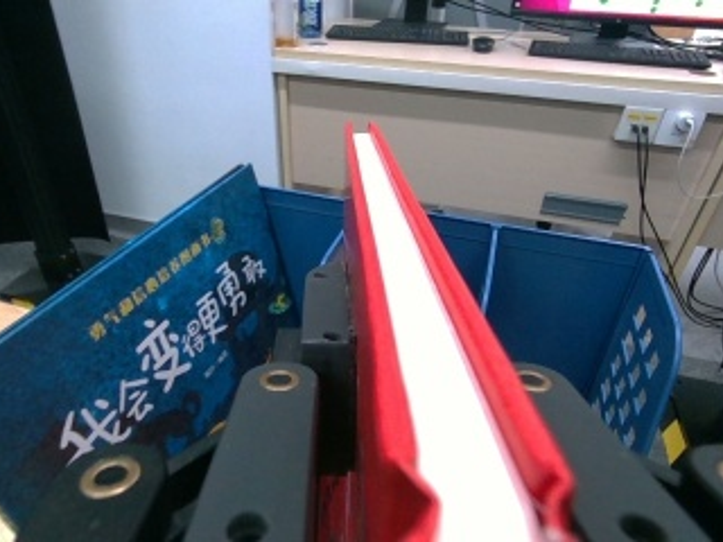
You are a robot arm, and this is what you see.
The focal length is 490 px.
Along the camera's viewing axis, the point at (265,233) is 0.33 m out.
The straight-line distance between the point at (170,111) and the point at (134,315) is 1.52 m.
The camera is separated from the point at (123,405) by 0.22 m.
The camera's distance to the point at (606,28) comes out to 1.52 m.
